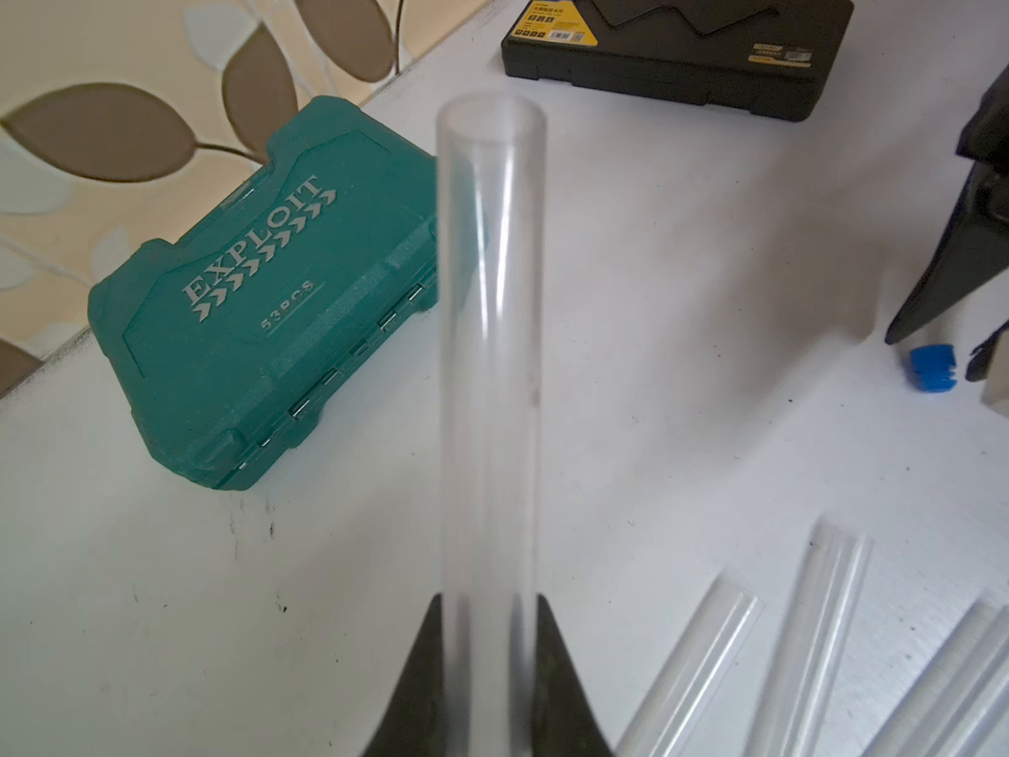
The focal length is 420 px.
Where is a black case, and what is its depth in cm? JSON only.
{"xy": [741, 53], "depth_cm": 29.6}
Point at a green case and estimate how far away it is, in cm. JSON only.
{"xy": [236, 319], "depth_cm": 25.8}
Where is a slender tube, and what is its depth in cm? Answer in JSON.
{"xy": [682, 689], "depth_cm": 18.8}
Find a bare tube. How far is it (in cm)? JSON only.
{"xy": [804, 666], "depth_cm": 18.2}
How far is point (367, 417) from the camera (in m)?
0.274
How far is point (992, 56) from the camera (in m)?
0.280
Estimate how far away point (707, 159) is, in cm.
29.8
